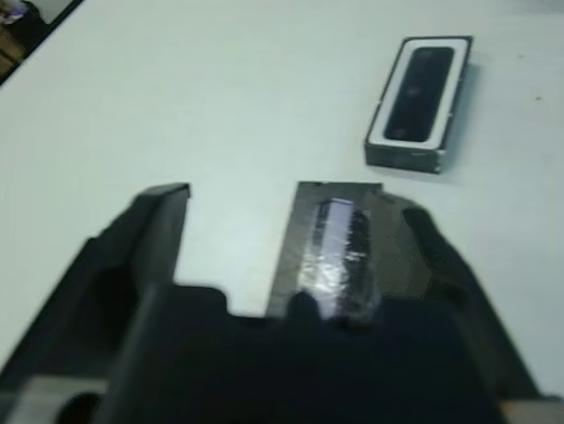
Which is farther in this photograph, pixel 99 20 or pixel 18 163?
pixel 99 20

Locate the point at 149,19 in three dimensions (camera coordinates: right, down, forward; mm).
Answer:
(-178, -258, 482)

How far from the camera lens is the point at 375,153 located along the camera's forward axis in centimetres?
24.3

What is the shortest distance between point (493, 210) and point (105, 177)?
0.320 m

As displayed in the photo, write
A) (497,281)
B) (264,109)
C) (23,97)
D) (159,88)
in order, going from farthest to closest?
(23,97) > (159,88) > (264,109) > (497,281)

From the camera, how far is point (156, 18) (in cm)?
47.7

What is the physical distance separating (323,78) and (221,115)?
99mm

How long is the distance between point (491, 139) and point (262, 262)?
172 mm

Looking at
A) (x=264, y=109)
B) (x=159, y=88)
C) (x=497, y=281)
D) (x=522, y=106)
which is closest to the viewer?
(x=497, y=281)

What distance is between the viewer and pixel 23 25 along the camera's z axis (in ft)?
6.968

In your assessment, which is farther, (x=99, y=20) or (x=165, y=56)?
(x=99, y=20)

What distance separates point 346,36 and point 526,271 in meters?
0.256

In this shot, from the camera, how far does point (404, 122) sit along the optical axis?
0.238 m

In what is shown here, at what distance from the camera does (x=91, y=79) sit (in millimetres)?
444

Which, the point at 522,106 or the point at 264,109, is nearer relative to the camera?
the point at 522,106

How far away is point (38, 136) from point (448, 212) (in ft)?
1.441

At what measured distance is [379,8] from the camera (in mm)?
342

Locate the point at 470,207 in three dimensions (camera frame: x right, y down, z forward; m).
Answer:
(0.114, -0.003, 0.215)

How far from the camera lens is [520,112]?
0.238m

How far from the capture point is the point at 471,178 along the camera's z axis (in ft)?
0.737

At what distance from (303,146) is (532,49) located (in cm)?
18.1

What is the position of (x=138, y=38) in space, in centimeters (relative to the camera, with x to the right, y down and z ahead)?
(-18.5, -22.3, 46.2)

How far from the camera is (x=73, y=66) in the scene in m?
0.480
